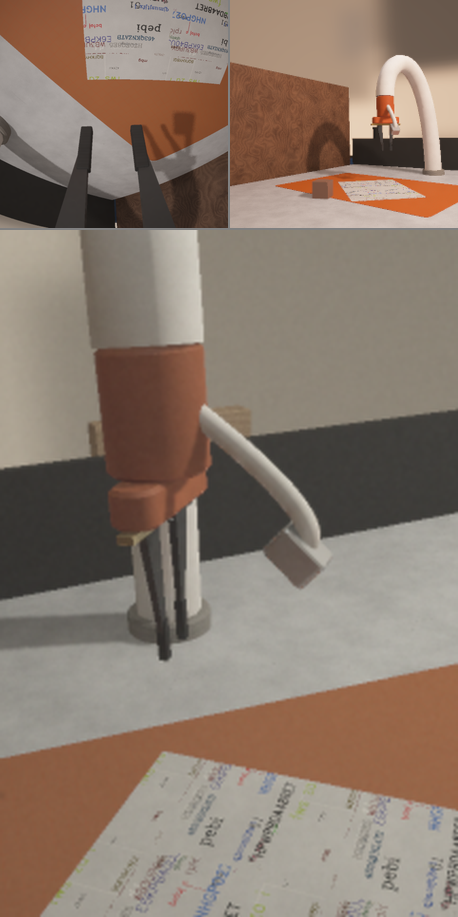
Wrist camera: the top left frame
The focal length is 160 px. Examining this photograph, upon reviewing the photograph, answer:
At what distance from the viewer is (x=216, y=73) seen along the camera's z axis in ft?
0.658

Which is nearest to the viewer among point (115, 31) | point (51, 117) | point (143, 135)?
point (143, 135)

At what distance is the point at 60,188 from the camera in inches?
18.17

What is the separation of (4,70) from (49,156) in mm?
223

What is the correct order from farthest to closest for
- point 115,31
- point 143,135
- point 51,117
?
point 51,117, point 115,31, point 143,135

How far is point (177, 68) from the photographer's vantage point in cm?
19.6

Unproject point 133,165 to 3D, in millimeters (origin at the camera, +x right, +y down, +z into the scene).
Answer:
(48, 128, 376)

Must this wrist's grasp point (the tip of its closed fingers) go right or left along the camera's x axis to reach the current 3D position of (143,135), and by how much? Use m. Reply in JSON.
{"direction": "right", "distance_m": 0.020}

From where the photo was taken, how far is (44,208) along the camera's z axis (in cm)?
37.7

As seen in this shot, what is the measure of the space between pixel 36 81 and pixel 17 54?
0.047m

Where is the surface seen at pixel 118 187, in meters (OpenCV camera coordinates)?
(0.017, 0.250, 0.490)

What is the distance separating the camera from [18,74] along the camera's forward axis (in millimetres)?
190

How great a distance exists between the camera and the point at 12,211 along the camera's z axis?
298mm

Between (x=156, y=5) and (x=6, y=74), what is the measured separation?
218 millimetres

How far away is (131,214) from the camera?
0.540 meters

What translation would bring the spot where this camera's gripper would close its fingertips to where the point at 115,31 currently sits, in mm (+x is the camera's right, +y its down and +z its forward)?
(4, -104, 57)

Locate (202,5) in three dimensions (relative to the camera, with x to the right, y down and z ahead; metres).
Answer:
(0.105, -0.129, 0.134)

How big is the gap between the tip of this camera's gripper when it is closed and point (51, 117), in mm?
180

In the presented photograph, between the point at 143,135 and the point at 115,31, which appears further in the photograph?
the point at 115,31

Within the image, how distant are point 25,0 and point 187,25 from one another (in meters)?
0.192

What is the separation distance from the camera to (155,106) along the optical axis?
243 millimetres

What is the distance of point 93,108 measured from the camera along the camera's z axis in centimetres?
24.0

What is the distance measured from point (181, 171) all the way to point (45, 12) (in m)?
0.504

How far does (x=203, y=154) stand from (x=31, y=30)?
457mm
